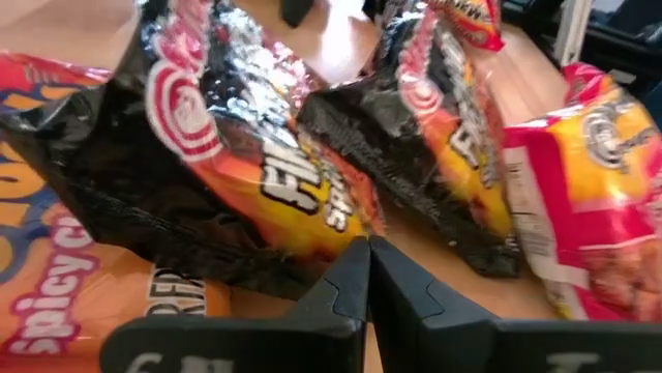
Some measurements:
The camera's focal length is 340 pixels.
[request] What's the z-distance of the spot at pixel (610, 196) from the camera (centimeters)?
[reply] 12.7 centimeters.
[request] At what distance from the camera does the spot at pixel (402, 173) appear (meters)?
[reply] 0.146 meters.
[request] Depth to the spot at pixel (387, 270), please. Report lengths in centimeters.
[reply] 7.9 centimeters.
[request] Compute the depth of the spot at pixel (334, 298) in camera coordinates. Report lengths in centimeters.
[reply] 6.5 centimeters.
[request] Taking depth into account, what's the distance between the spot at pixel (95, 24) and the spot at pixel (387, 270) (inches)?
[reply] 10.0 inches.
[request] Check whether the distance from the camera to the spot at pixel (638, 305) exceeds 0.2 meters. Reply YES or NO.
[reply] NO.
